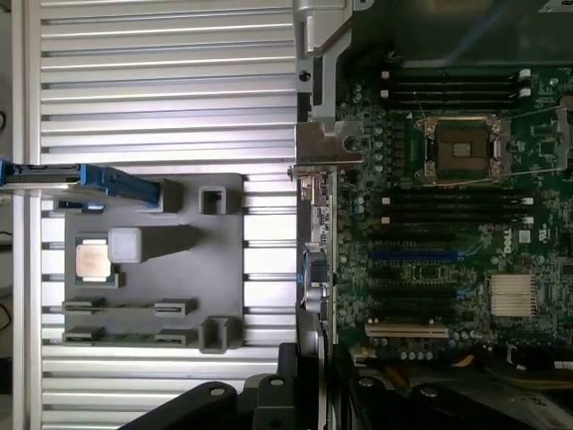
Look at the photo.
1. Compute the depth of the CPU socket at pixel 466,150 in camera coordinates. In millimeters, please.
379 mm
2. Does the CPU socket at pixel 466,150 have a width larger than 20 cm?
no
